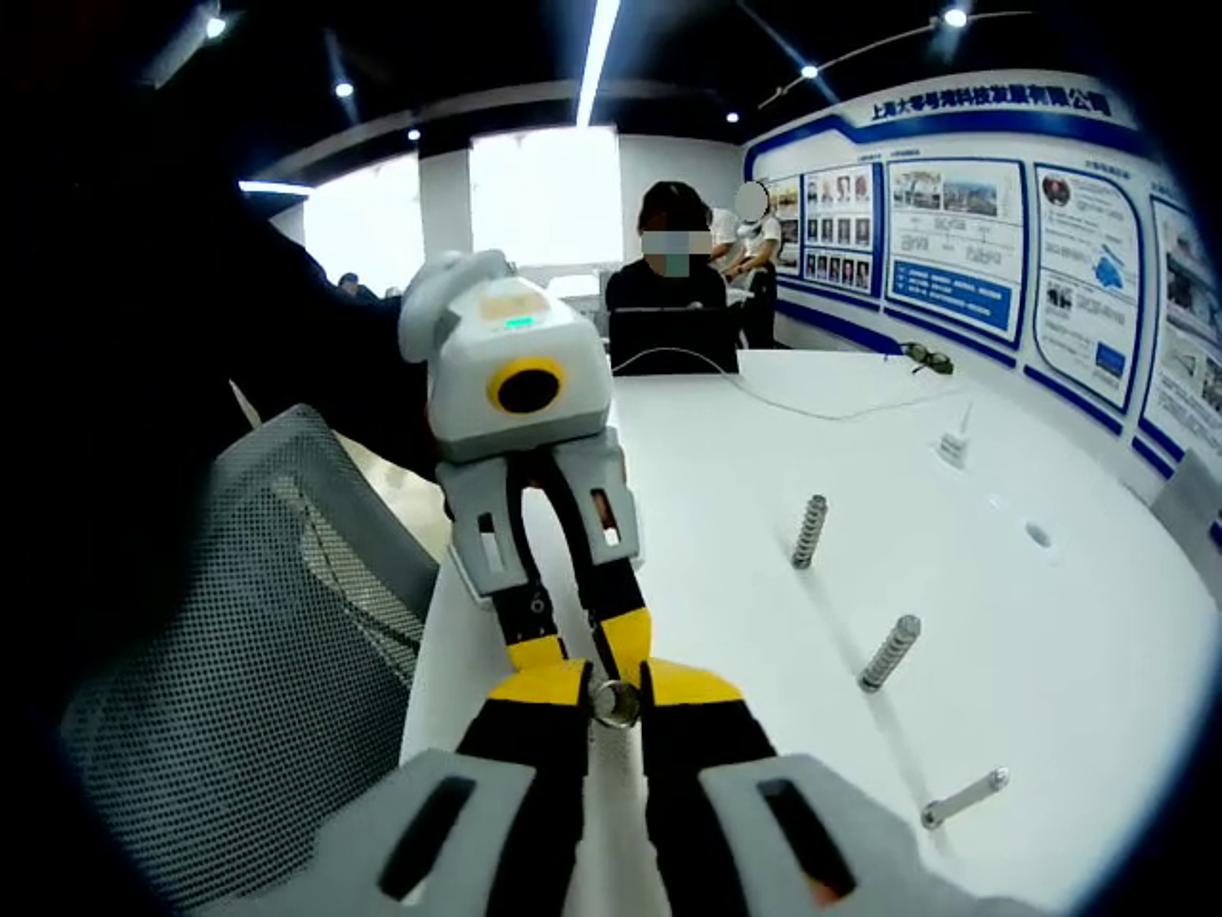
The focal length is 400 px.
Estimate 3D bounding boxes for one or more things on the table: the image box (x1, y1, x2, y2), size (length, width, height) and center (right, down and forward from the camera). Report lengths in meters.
1. metal spring: [859, 615, 920, 693]; [0.015, 0.009, 0.057]; [0.149, 0.107, 0.160] m

